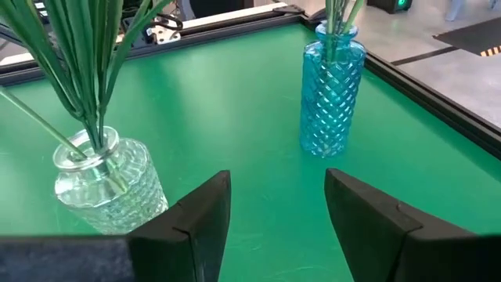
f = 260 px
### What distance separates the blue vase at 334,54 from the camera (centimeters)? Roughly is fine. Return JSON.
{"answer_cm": 22}

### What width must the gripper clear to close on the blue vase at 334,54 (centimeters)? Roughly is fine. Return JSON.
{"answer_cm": 5}

